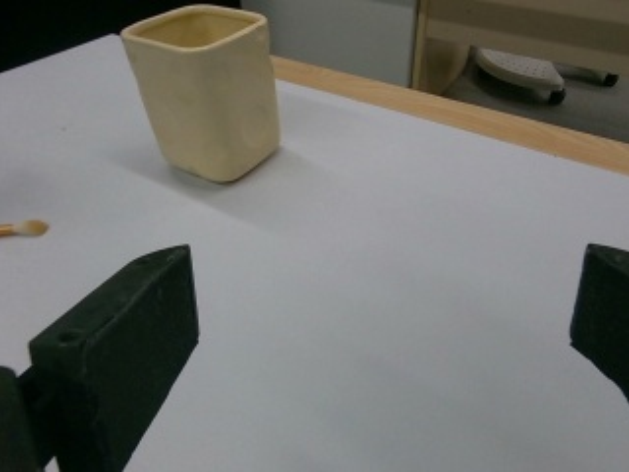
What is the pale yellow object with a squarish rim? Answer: It is an empty-looking ceramic cup or pot.
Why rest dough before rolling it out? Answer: Resting relaxes the gluten, so the dough stretches more easily and springs back less.
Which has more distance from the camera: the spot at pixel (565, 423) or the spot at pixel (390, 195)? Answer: spot at pixel (390, 195)
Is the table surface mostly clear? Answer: Yes, mostly clear.
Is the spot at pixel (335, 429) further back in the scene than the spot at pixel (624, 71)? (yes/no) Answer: no
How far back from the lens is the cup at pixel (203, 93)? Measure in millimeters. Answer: 285
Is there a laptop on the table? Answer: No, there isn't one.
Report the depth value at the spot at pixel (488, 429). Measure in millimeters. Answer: 194
